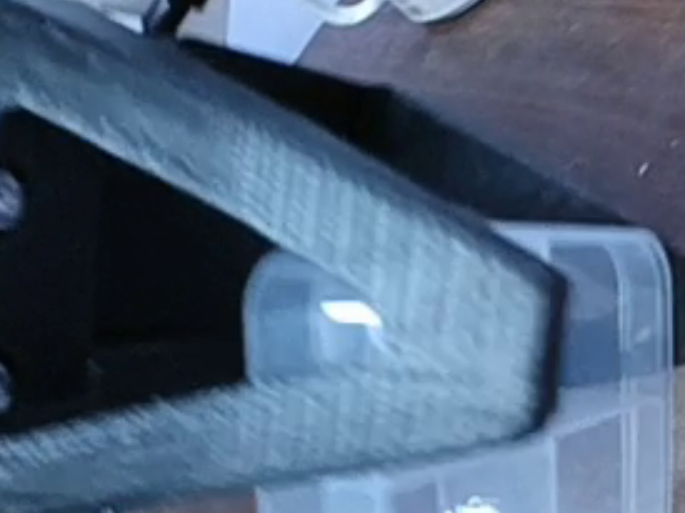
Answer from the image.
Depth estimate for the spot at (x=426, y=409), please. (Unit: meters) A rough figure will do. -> The depth is 0.07m.
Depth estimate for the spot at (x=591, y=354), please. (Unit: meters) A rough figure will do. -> The depth is 0.10m.
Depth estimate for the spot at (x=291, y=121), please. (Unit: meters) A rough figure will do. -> The depth is 0.08m.
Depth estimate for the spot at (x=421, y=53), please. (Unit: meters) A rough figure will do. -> The depth is 0.49m.
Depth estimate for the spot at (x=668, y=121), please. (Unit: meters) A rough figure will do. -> The depth is 0.31m.
